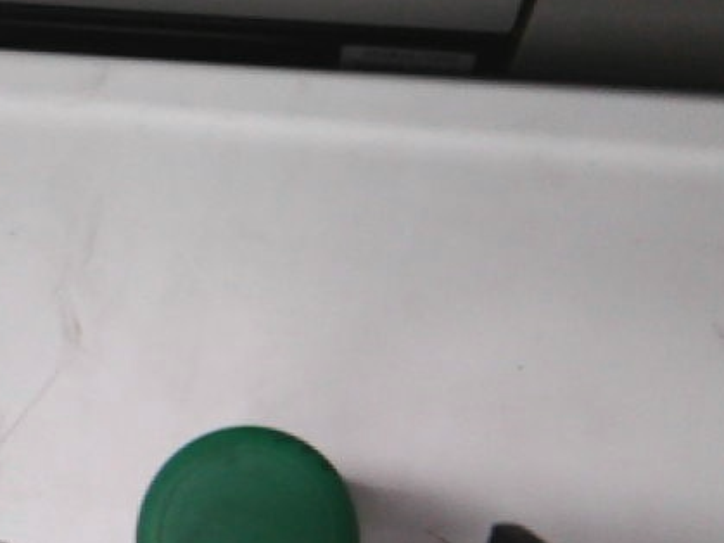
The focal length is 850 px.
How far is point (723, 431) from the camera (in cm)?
21.8
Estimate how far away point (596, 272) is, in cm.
23.1
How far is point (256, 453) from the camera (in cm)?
14.9
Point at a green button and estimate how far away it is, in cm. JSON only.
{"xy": [246, 524], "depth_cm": 14.5}
